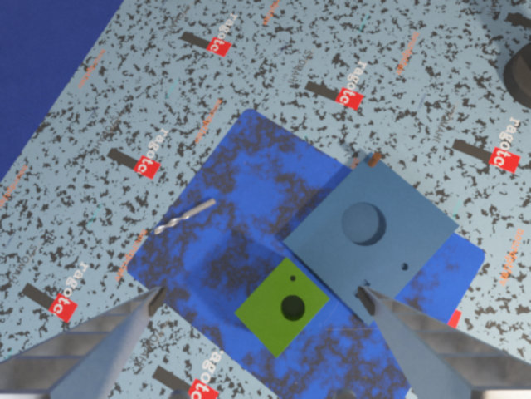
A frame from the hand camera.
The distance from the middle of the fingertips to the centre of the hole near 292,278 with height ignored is 0.6 inches.
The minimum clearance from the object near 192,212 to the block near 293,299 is 4.4 inches.
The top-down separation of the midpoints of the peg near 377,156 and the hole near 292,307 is 7.4 inches.
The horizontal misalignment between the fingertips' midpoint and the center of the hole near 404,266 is 5.4 inches.
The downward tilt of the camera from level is 76 deg.
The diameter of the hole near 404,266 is 0.3 inches.
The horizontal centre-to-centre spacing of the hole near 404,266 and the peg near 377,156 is 4.9 inches.
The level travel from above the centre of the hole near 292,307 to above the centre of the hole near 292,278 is 1.1 inches.
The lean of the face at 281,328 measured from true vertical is 90 deg.
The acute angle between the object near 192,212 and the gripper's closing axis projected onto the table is 27 deg.
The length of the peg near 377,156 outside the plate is 1.0 inches.
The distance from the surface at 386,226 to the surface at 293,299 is 5.3 inches.
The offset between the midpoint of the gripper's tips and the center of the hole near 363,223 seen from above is 4.5 inches.
